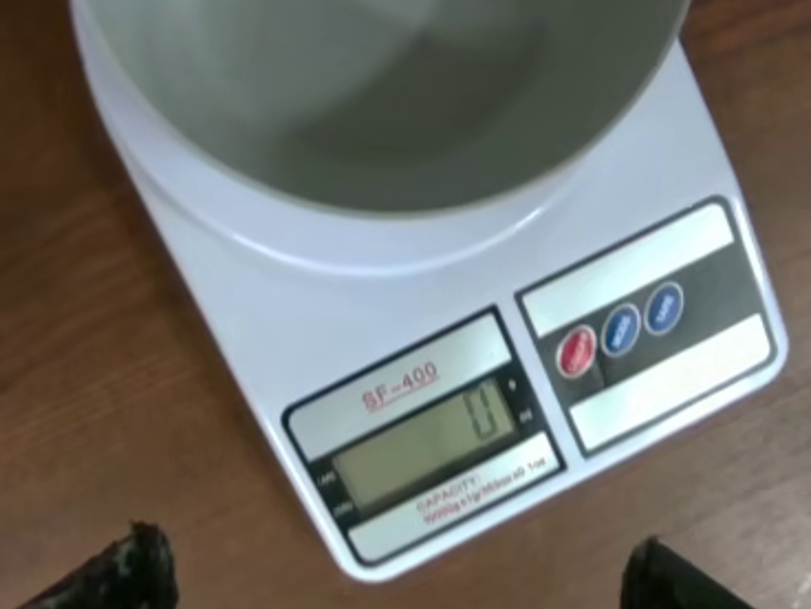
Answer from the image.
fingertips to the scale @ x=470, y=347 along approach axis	4in.
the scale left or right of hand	Right.
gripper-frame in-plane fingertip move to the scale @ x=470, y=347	Right: 1in; down: 1in.
